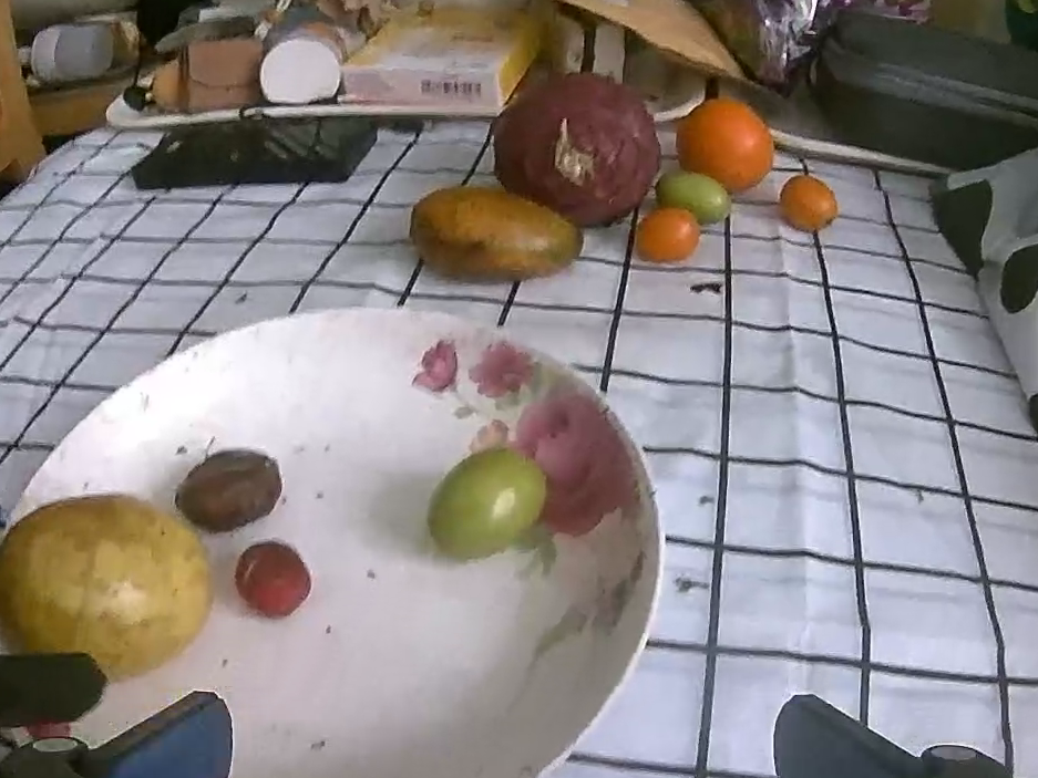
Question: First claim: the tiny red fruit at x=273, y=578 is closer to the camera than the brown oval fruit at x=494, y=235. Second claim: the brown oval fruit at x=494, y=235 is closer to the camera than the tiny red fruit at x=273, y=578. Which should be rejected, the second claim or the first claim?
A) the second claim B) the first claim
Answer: A

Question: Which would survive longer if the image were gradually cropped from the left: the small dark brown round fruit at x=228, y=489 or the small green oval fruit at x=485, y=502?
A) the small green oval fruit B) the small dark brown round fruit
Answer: A

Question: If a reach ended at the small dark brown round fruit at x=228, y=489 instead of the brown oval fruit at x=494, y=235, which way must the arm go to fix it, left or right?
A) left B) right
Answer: B

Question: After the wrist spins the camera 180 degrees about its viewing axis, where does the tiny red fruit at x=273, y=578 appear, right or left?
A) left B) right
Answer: B

